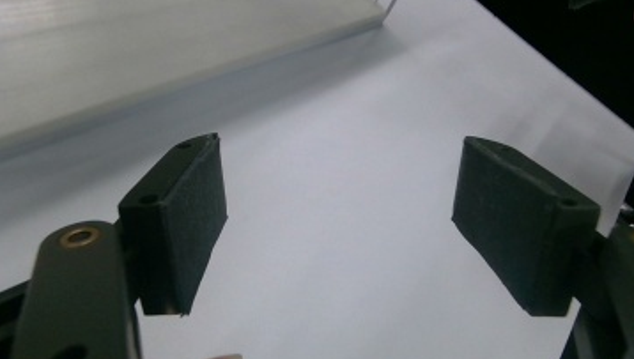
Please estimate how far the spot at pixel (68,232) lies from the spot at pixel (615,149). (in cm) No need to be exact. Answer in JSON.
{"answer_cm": 55}
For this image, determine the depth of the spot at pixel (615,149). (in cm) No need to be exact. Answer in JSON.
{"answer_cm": 45}
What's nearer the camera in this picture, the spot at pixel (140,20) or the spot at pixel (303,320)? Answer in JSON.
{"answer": "spot at pixel (303,320)"}
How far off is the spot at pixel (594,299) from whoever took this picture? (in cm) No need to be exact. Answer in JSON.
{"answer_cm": 7}
